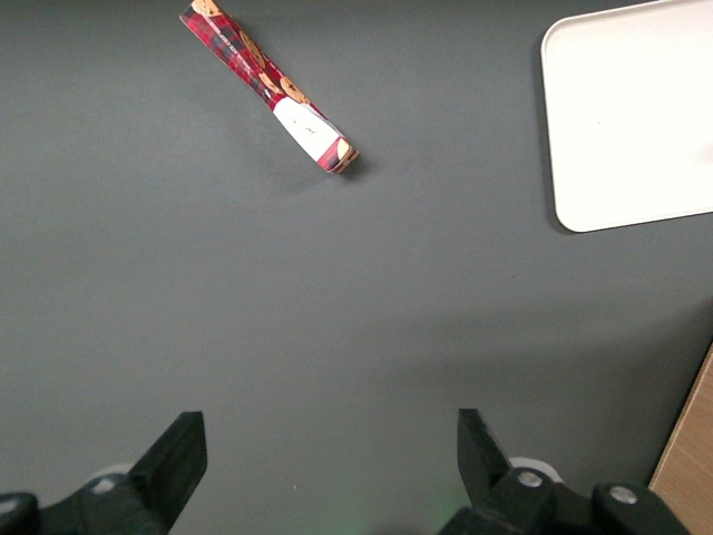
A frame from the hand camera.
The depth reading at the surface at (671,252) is 577mm.
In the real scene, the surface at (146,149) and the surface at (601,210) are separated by 612mm, point to point.
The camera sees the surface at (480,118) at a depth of 559mm.
